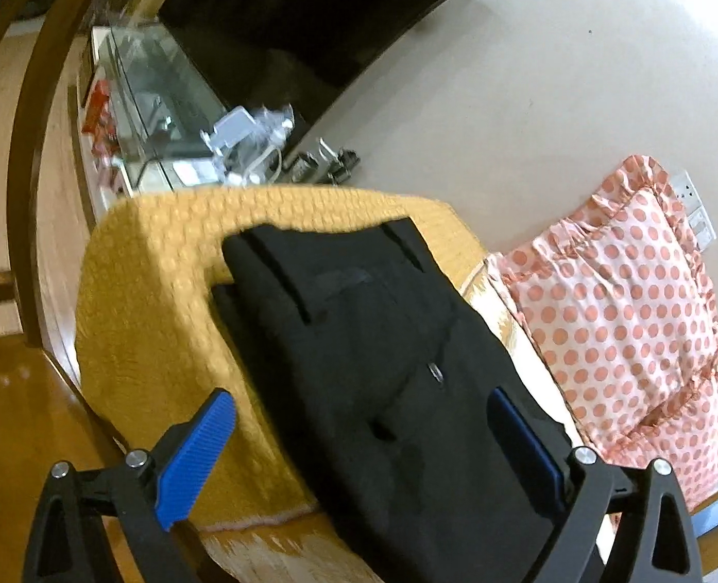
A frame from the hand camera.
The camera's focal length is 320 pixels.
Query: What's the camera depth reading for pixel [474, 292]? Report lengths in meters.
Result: 0.386
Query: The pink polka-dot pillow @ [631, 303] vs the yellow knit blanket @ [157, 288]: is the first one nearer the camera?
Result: no
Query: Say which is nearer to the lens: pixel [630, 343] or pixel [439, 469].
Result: pixel [439, 469]
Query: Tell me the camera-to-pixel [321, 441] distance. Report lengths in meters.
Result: 0.100
